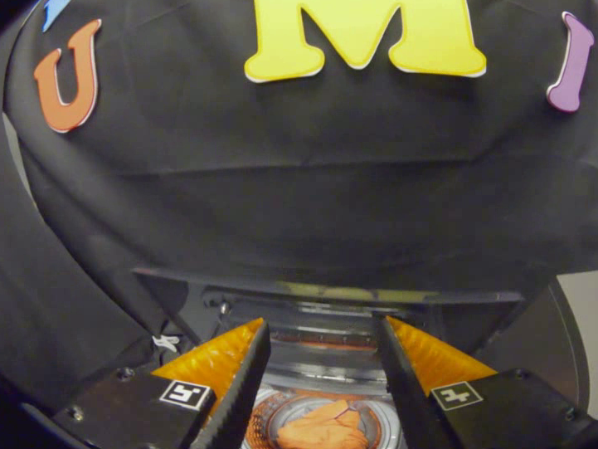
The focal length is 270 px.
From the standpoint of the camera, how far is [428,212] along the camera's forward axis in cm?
50.8

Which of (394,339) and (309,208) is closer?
(394,339)

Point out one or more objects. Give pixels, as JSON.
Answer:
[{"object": "washing machine", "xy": [323, 368]}, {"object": "raised lid", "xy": [331, 289]}]

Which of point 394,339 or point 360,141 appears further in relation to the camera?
point 360,141

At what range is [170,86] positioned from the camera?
369mm

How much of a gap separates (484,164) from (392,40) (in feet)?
1.036

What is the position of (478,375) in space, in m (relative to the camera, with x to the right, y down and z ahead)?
(0.067, 0.070, 0.070)

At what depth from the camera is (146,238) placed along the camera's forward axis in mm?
667

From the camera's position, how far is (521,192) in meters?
0.438

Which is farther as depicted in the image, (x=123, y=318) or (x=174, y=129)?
(x=123, y=318)

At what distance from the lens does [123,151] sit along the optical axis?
470mm

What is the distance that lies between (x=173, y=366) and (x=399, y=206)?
49.9cm

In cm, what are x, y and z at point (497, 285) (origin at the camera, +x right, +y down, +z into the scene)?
(62.5, 23.5, 66.1)

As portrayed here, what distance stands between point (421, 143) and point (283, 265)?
465 mm

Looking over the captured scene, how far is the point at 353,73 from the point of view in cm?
33.1

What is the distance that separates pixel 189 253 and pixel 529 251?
3.158ft

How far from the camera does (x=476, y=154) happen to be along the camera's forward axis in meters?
0.397

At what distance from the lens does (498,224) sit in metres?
0.509
